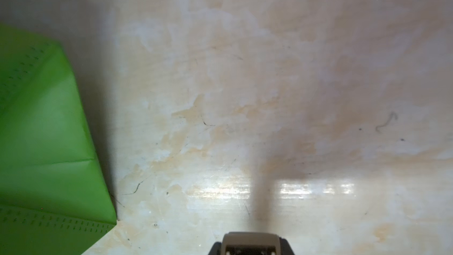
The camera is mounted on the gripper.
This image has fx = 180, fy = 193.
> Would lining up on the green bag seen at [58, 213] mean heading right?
Nope
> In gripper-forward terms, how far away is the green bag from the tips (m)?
Approximately 0.04 metres
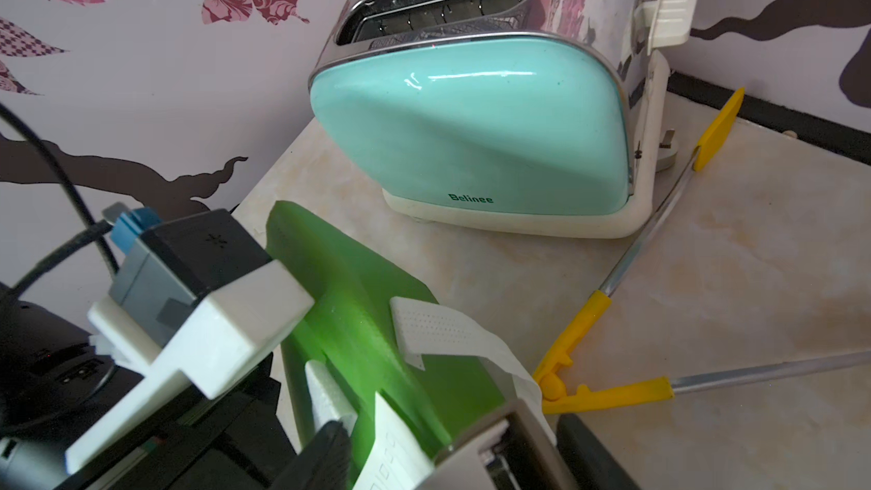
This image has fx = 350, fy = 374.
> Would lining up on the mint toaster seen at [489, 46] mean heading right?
Yep
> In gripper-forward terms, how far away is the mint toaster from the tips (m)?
Approximately 0.15 metres
